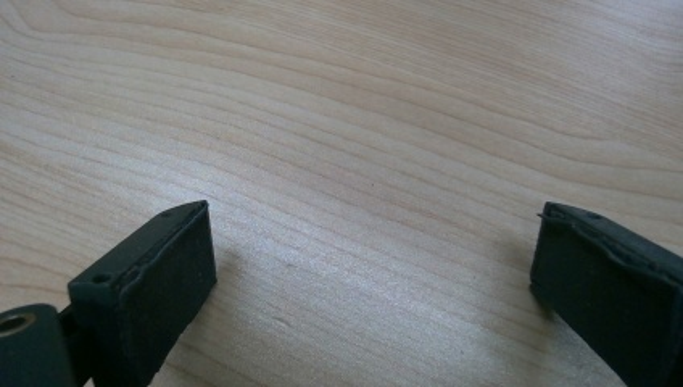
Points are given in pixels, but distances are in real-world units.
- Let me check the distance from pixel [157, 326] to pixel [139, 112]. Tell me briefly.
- They're about 92 mm apart.
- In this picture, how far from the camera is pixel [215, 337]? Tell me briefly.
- The depth is 92 mm.
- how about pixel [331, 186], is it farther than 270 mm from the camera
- nope
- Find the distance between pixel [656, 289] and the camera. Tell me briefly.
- Around 57 mm.
